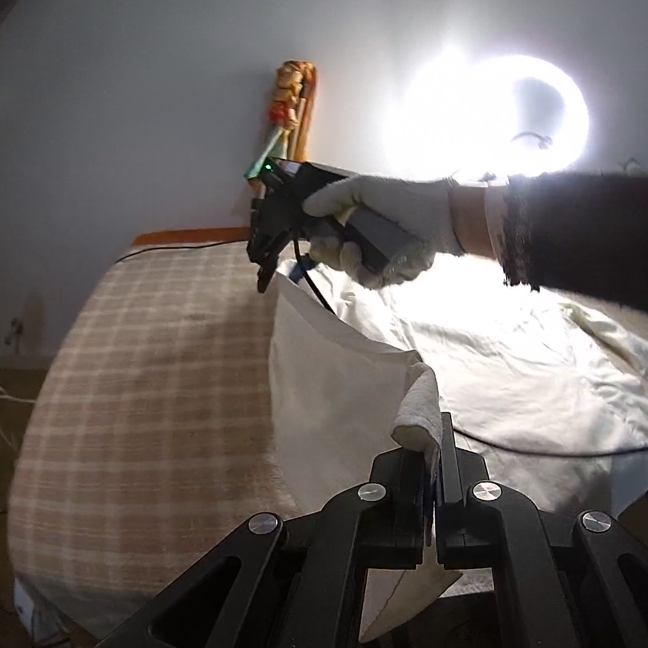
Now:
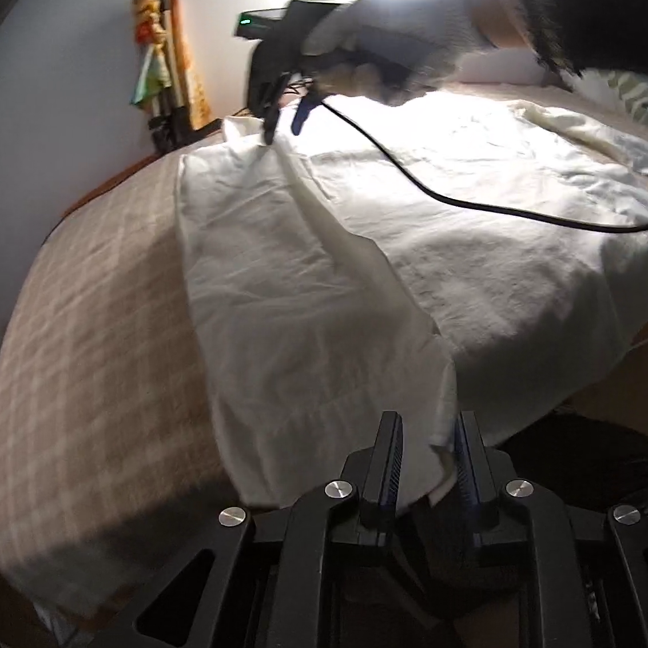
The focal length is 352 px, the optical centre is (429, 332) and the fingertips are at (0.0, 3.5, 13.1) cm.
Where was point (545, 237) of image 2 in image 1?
[579, 445]
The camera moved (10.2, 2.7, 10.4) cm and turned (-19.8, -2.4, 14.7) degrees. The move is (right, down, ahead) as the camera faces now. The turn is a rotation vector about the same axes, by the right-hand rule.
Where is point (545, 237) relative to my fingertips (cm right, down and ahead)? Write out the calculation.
In image 1: (579, 445)
Lens distortion: too large to triangulate
Estimated depth ~ 25.2 cm
Right of the camera ~ 8.9 cm
Down from the camera ~ -7.3 cm
Offset = (right, down, depth) - fingertips = (8.9, -7.3, 25.2) - (0.0, 3.5, 13.1) = (8.9, -10.8, 12.1) cm
Would the fingertips close on that exact spot? no
